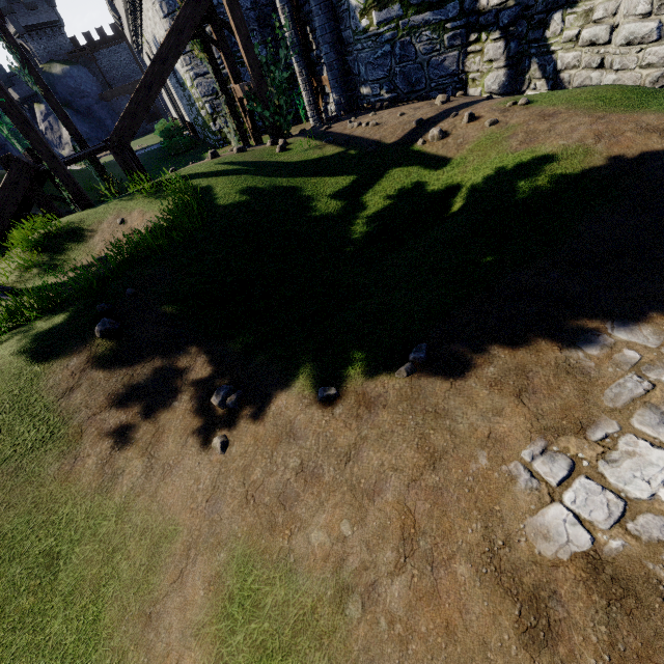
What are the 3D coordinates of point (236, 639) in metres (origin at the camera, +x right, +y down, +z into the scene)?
(-0.66, 2.11, 2.28)

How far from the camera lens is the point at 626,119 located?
16.6 ft

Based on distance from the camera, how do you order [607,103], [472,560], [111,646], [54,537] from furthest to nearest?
[607,103]
[54,537]
[111,646]
[472,560]

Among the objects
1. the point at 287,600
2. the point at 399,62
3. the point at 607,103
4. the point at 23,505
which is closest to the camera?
the point at 287,600

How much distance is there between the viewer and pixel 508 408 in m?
2.70

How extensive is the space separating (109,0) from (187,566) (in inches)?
1836

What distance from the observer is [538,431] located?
2.50 meters

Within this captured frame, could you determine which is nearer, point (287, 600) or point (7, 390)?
point (287, 600)

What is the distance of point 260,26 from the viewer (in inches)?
661

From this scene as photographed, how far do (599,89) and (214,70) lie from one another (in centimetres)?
1397

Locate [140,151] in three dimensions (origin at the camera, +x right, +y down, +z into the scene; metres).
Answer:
(-18.56, -17.45, 32.19)

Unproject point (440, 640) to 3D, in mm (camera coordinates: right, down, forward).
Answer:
(625, 1780, 1915)

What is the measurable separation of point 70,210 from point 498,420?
18.1 meters

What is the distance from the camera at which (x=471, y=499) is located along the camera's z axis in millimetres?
2326

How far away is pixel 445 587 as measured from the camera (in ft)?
6.75

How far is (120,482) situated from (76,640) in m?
1.25

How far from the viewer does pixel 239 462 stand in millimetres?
3221

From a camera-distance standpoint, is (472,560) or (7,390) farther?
(7,390)

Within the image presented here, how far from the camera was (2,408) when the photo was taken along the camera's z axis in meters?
4.22

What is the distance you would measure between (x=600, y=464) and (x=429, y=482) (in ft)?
3.73

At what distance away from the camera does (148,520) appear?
3.16 metres

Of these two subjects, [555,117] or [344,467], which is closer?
[344,467]

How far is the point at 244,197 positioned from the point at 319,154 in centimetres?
259
